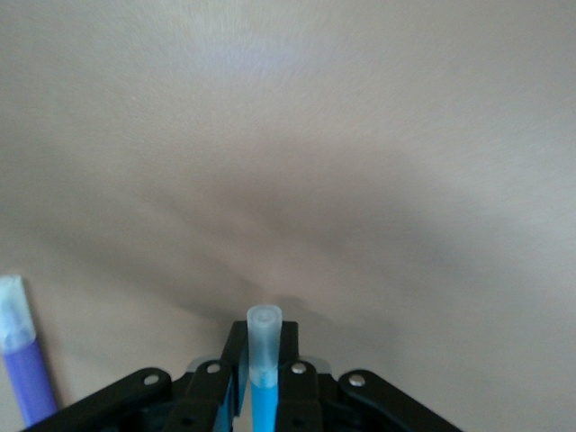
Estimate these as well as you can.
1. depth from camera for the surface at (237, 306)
18.2 centimeters.
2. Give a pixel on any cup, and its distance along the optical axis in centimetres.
No cup in view, so I can't say.
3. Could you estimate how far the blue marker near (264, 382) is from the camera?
I'd say 15.5 centimeters.
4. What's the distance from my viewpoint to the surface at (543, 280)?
Somewhere near 17.8 centimeters.
